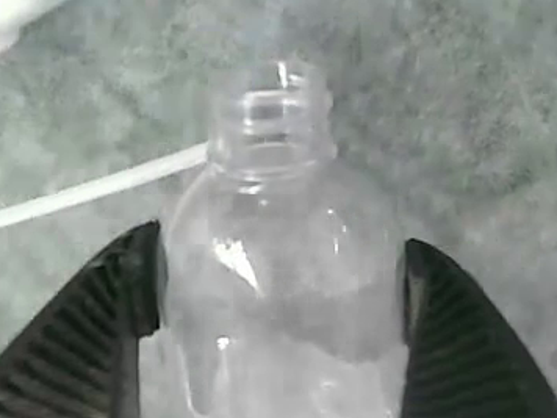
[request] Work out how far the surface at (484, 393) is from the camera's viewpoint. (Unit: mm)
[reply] 95 millimeters
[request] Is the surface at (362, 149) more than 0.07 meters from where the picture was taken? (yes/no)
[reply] yes
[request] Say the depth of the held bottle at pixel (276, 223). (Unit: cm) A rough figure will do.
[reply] 12 centimeters
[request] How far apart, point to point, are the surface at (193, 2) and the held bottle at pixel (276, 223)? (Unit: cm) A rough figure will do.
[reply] 4 centimeters
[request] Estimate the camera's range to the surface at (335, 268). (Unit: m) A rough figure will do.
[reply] 0.13 meters
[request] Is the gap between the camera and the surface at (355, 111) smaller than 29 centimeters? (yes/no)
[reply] yes
